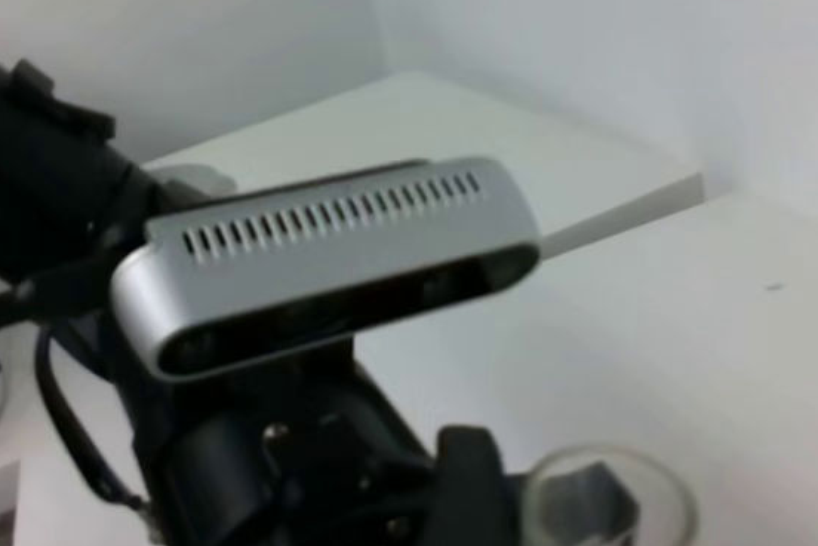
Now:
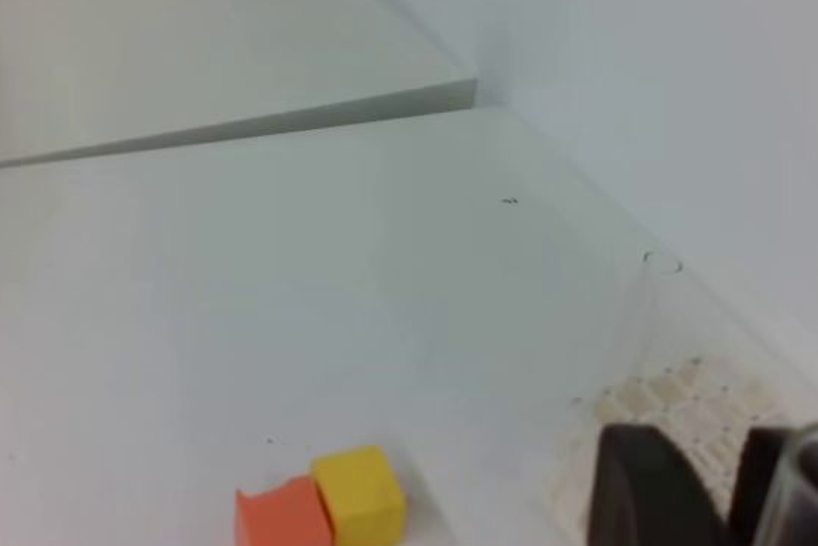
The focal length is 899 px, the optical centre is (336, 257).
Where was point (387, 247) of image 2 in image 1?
[639, 364]
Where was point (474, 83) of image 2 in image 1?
[699, 177]
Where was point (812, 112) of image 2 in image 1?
out of view
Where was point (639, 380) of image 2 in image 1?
out of view
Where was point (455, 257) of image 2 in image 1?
[721, 360]
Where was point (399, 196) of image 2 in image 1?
[641, 309]
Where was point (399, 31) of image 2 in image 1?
[603, 147]
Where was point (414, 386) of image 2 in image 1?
[707, 513]
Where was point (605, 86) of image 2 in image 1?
out of view
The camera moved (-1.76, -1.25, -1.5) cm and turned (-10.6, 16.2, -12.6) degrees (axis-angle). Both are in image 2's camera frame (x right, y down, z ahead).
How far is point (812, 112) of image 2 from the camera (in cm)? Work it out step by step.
Same point in image 1: out of view, so can't triangulate
Depth by eye ≈ 52.5 cm
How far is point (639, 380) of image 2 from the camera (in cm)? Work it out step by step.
Same point in image 1: out of view, so can't triangulate
Depth by eye ≈ 44.3 cm
